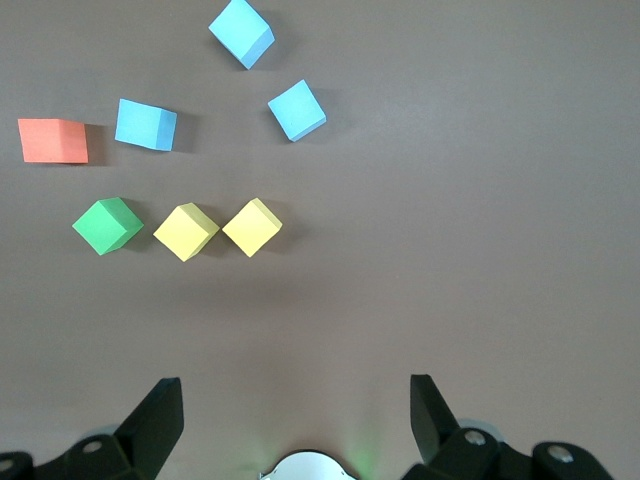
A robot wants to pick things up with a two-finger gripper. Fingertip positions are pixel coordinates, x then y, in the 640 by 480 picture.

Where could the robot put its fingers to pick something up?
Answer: [[146, 153], [148, 99]]

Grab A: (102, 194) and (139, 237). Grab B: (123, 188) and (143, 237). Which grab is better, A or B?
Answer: A

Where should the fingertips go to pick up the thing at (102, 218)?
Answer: [[111, 195], [121, 251]]

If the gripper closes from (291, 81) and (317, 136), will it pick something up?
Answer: Yes

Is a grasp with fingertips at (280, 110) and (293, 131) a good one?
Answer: No

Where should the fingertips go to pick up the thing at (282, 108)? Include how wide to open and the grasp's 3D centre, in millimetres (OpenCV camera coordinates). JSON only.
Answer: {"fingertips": [[275, 128], [321, 98]], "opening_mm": 81, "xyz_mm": [-35, -190, 573]}

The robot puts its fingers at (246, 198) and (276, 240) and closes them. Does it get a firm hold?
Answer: Yes

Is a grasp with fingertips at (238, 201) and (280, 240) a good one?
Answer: Yes

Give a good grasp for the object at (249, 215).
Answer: [[239, 204], [271, 244]]

